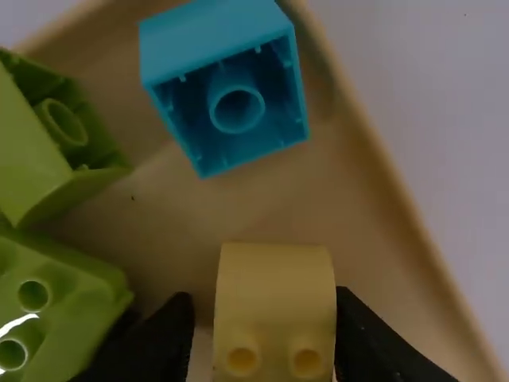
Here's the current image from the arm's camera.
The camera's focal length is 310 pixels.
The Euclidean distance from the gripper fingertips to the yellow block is 0.013 m.
